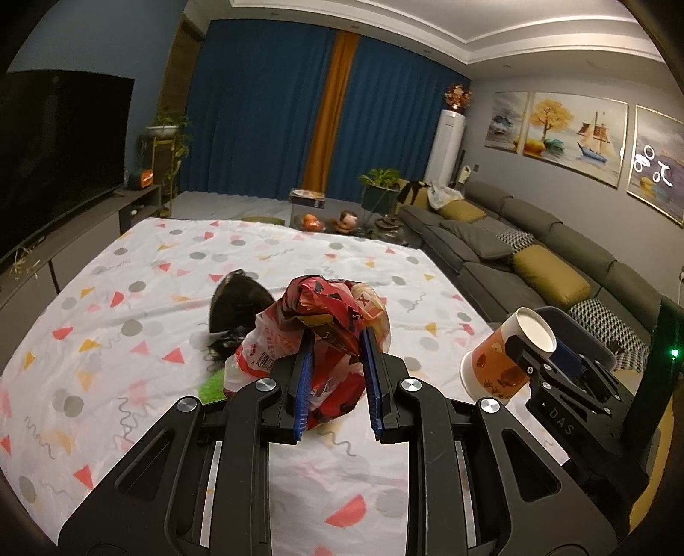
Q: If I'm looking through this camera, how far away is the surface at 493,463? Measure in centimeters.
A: Approximately 4 centimeters.
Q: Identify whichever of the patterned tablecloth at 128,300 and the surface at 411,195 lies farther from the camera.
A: The surface at 411,195.
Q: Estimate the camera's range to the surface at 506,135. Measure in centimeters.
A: Approximately 220 centimeters.
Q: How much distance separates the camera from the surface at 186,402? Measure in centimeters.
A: Approximately 6 centimeters.
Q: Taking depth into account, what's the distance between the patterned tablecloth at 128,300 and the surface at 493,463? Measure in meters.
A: Approximately 0.43 meters.
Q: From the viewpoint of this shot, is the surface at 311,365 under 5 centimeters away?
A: No.
